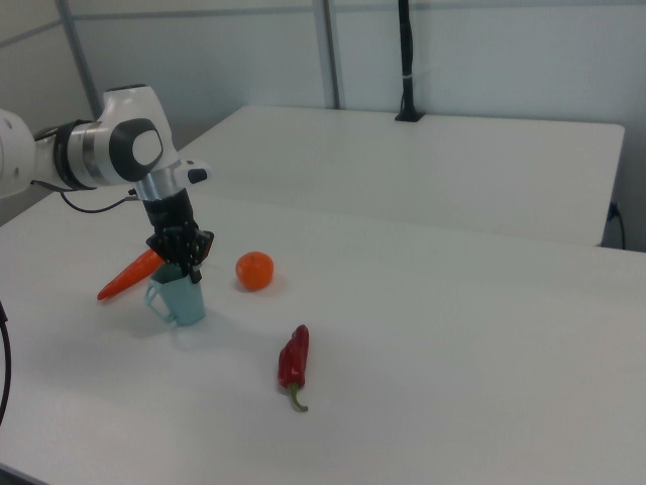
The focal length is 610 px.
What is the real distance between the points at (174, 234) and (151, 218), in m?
0.052
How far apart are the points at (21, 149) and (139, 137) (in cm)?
22.8
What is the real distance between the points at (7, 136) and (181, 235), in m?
0.413
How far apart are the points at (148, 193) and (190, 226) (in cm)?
9.3
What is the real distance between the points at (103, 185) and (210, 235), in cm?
20.9
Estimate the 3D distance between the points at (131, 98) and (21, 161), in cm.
27.7
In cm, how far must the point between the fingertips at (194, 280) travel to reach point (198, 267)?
3.2
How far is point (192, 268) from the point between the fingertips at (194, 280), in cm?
3.4
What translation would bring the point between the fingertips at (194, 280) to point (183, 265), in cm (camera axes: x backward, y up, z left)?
1.9, 2.8, 1.6
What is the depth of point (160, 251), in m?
1.098
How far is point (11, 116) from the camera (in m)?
0.697
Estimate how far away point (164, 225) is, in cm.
103.2
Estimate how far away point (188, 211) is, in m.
1.047
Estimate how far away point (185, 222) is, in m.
1.048
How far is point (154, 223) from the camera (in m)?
1.037
